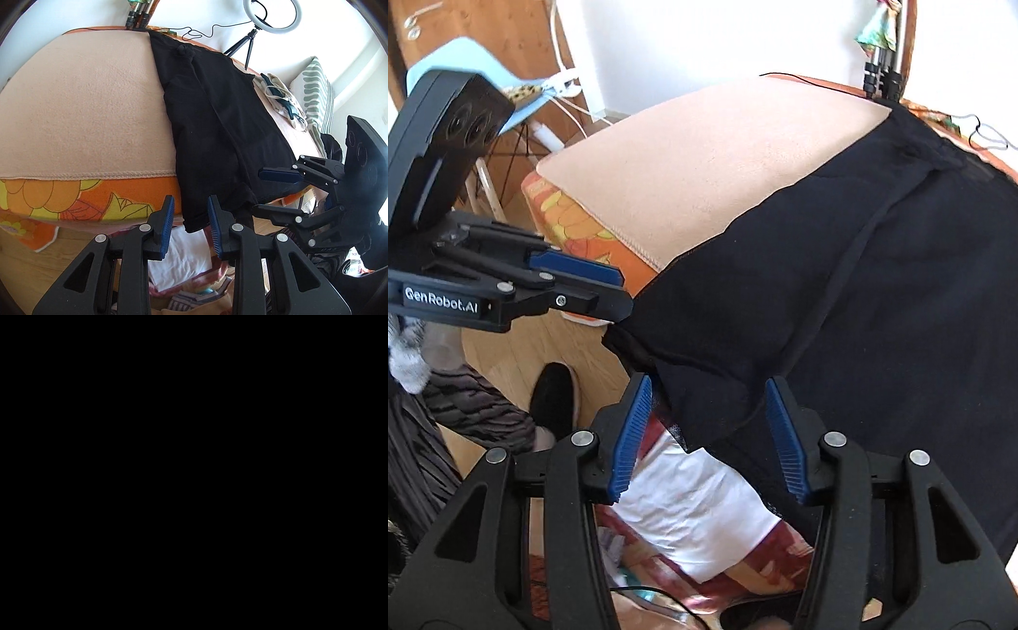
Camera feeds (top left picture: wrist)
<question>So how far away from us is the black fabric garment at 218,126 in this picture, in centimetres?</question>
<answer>approx. 19.9 centimetres</answer>
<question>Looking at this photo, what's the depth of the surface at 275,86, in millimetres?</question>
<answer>approx. 390 millimetres</answer>
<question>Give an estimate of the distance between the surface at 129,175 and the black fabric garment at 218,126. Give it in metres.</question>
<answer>approx. 0.132 metres</answer>
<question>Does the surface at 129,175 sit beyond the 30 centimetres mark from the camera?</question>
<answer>no</answer>
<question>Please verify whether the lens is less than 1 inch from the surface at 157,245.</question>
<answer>no</answer>
